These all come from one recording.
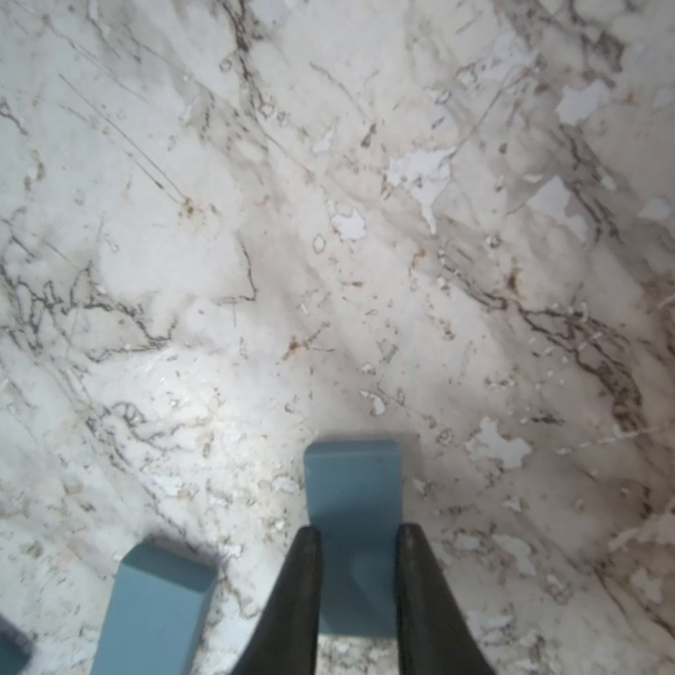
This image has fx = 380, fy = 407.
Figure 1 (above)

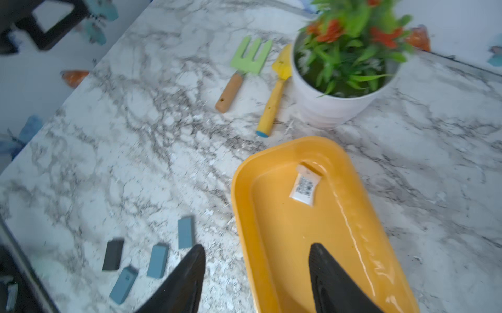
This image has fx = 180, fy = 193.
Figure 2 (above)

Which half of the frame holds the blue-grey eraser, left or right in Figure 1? left
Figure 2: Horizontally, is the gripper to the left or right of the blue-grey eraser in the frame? right
